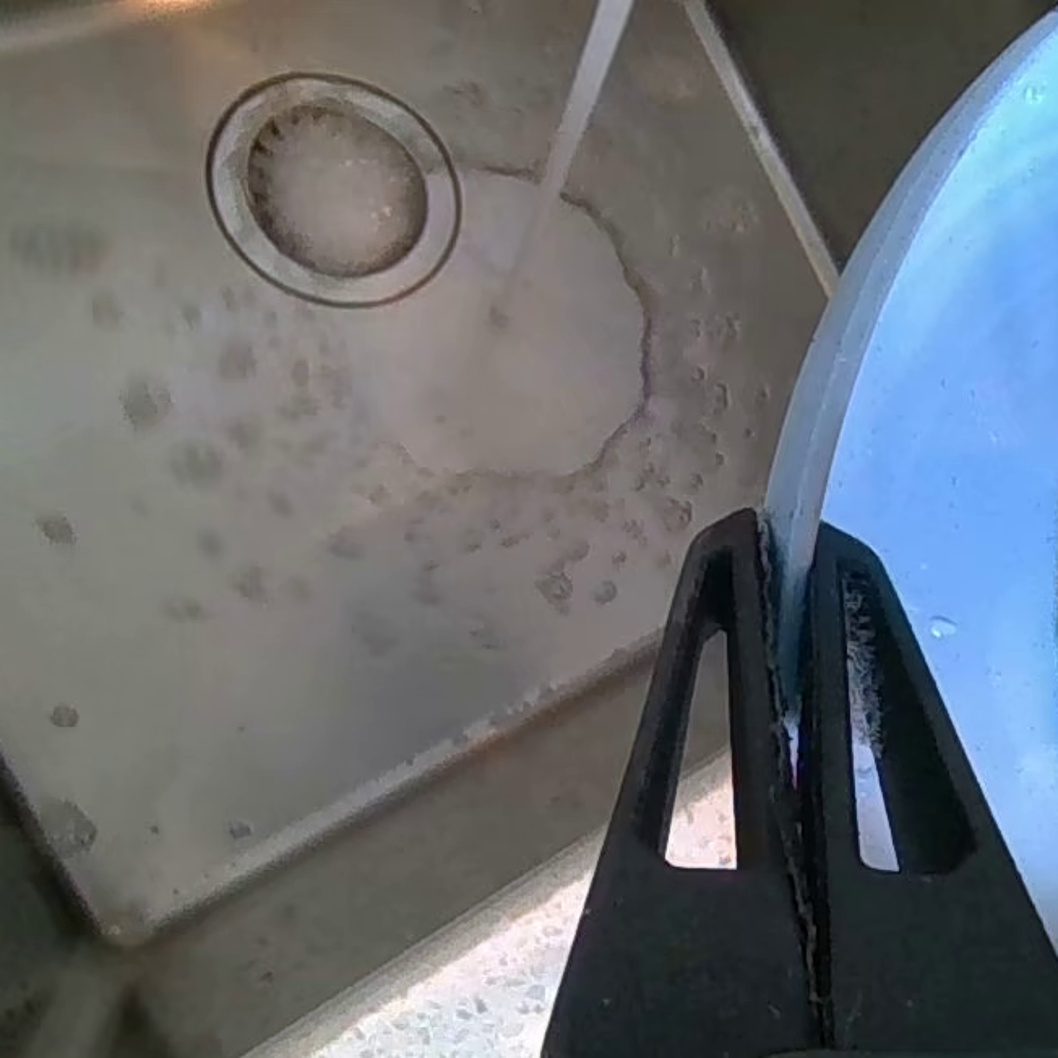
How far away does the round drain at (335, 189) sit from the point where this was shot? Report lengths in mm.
Its depth is about 491 mm.

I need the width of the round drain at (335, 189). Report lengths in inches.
Roughly 4.4 in.

